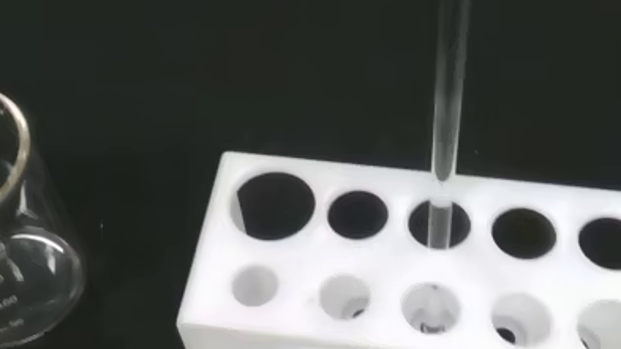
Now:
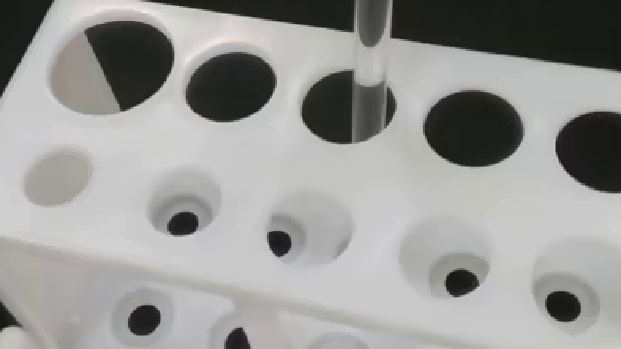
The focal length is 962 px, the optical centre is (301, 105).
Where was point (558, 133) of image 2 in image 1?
[578, 233]
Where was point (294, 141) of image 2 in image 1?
[409, 250]
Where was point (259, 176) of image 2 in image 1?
[391, 275]
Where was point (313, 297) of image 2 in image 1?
out of view
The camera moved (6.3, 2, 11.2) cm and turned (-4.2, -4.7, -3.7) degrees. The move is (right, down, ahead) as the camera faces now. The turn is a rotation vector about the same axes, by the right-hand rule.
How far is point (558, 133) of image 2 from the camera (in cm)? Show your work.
Match in image 1: (578, 233)
Lens distortion: small
With the camera's turn undone = (578, 233) rotated by (4.2, 4.7, 3.7) degrees = (656, 185)
Shift in x = 656 − 558 = 98 px
Pixels from centre = 656 − 301 = 355 px
Depth = (focal length × move right − pixels from centre × move ahead) / shift = (962 × 6.3 − 355 × 11.2) / 98 = (6060.6 − 3976) / 98 = 2084.6 / 98 = 21.3 cm
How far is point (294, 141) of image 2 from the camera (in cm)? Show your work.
Match in image 1: (409, 250)
Lens distortion: small
With the camera's turn undone = (409, 250) rotated by (4.2, 4.7, 3.7) degrees = (481, 189)
Shift in x = 481 − 294 = 187 px
Pixels from centre = 481 − 301 = 180 px
Depth = (focal length × move right − pixels from centre × move ahead) / shift = (962 × 6.3 − 180 × 11.2) / 187 = (6060.6 − 2016) / 187 = 4044.6 / 187 = 21.6 cm
